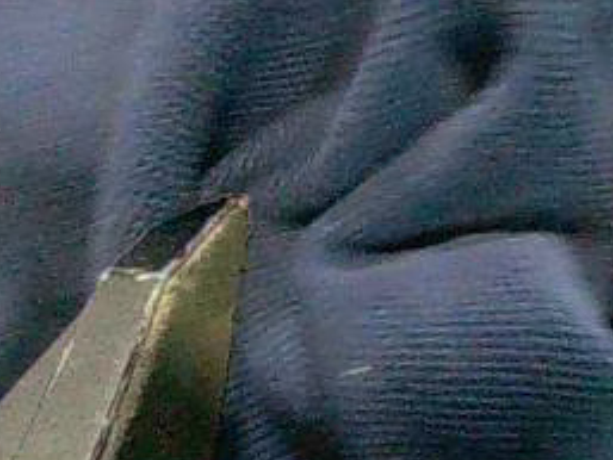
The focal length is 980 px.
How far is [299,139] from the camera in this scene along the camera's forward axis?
0.354 ft

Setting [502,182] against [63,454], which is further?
[502,182]

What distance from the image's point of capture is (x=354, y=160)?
104 mm

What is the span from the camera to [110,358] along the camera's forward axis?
0.080 m

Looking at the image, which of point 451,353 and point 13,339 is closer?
point 451,353

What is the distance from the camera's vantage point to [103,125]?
11.3cm

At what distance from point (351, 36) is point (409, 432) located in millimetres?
44

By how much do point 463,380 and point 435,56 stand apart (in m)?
0.034

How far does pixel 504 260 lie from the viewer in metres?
0.089

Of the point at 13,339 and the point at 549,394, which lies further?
the point at 13,339

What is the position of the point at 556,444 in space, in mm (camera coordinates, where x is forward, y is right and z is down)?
(84, 21, 18)

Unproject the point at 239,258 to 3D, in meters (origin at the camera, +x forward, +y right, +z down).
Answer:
(0.103, -0.007, 0.003)

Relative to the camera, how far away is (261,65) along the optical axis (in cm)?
10.6

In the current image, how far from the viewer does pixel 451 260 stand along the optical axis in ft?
0.303

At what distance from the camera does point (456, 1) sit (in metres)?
0.098

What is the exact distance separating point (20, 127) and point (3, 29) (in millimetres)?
12

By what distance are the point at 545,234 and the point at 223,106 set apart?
0.121 ft

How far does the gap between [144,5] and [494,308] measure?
0.179 ft

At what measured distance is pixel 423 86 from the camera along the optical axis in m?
0.101

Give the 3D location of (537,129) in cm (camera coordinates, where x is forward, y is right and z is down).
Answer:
(9.3, 2.3, -1.0)

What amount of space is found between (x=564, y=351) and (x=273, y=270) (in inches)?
1.36
